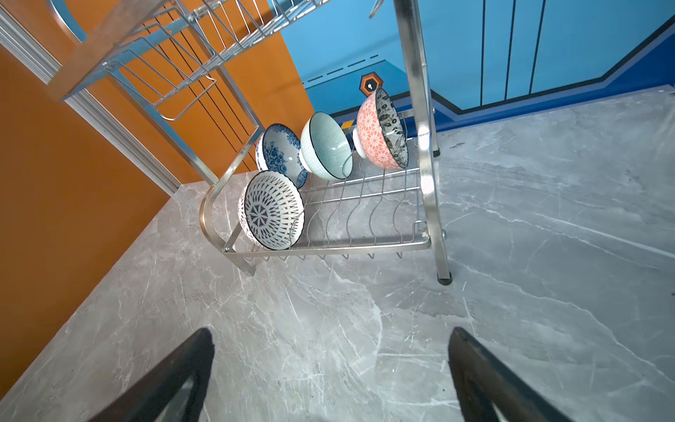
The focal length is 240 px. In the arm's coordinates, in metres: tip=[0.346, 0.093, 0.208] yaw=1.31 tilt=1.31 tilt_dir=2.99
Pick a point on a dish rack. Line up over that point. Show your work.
Dish rack: pixel (423, 146)
Where the gripper would land: (411, 421)
Gap right in the picture ≈ 0.073 m
Gap up in the picture ≈ 0.155 m
Picture right, in the arm's axes = (cos(yaw), sin(yaw)) = (cos(1.31), sin(1.31)) = (0.258, 0.966)
Picture up, in the arm's axes = (-sin(yaw), cos(yaw)) = (-0.966, 0.258)
Move = gap right × picture right + gap up × picture up = 0.073 × (0.258, 0.966) + 0.155 × (-0.966, 0.258) = (-0.131, 0.111) m
Target = tip + move = (0.346, 0.093) + (-0.131, 0.111) = (0.215, 0.204) m
Length of the move = √((-0.131)² + 0.111²) = 0.172 m
Lined up already (within 0.02 m)? 0.172 ≥ 0.02, so no
